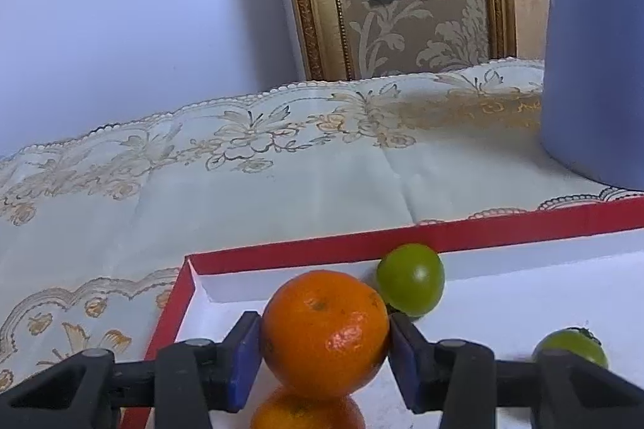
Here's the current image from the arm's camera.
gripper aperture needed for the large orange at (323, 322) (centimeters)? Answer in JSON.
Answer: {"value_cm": 3.6}
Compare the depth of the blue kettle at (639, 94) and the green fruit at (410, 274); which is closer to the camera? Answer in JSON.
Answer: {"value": "green fruit"}
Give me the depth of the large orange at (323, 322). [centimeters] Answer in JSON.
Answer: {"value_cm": 12.7}
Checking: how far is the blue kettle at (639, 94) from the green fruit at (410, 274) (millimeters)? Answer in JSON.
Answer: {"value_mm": 201}
